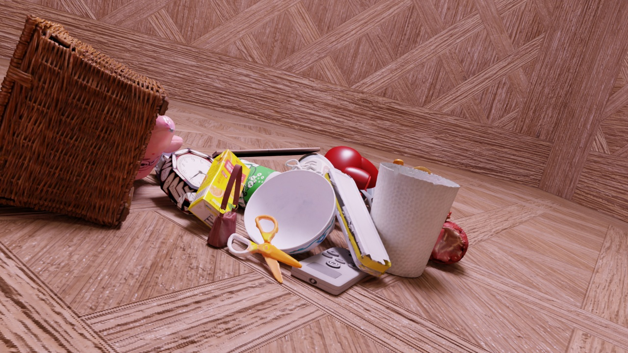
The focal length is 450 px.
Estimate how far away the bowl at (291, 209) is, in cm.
69.9
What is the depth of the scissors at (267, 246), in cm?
61.6
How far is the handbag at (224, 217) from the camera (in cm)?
65.0
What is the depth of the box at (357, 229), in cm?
72.2
